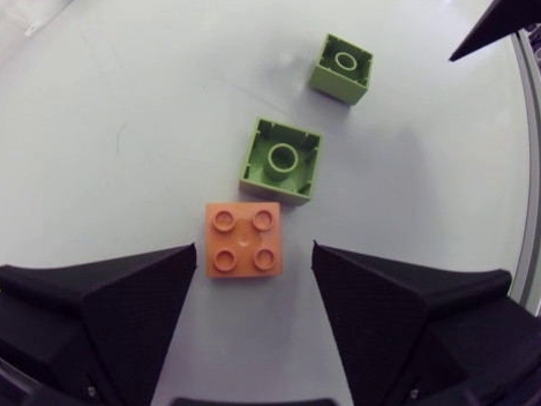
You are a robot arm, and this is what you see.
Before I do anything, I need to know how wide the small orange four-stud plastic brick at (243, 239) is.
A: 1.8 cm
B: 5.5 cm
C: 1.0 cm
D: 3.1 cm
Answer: D
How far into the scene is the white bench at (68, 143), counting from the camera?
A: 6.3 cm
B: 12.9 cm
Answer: B
